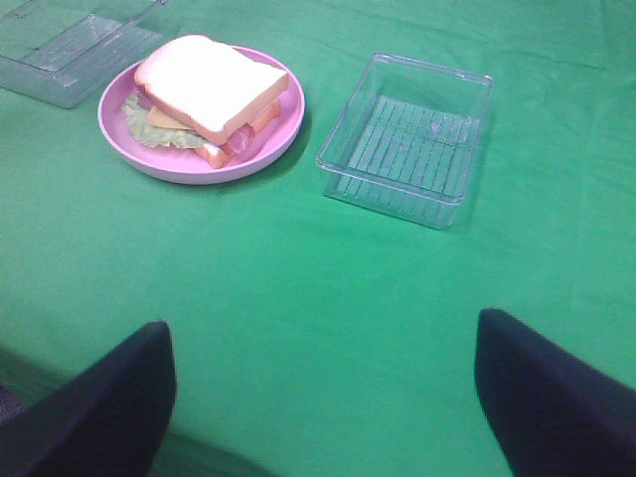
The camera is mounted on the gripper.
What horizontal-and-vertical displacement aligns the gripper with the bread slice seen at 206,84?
left 3.9 in, then up 0.9 in
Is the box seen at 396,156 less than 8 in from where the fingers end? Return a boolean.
false
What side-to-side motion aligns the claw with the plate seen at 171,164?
left 5.2 in
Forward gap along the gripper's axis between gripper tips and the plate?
roughly 14.5 in
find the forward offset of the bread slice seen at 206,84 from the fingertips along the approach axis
roughly 15.9 in
